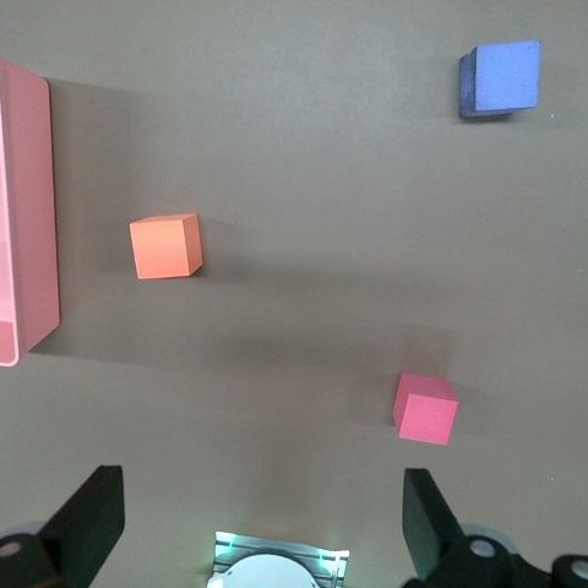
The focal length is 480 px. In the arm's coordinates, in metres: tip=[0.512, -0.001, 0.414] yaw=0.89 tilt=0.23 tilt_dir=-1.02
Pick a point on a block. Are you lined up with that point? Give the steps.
Block: at (500, 74)
Where the gripper would land: (313, 244)
Gap right in the image ≈ 0.182 m
Gap up in the image ≈ 0.174 m
Image right, in the arm's axes = (cos(yaw), sin(yaw)) = (cos(0.89), sin(0.89)) = (0.629, 0.777)
Image up, in the arm's axes = (-sin(yaw), cos(yaw)) = (-0.777, 0.629)
Move = gap right × image right + gap up × image up = 0.182 × (0.629, 0.777) + 0.174 × (-0.777, 0.629) = (-0.021, 0.251) m
New position = tip + move = (0.512, -0.001) + (-0.021, 0.251) = (0.491, 0.250) m
Distance to move = √((-0.021)² + 0.251²) = 0.252 m
Lined up (within 0.02 m)? 0.252 ≥ 0.02, so no
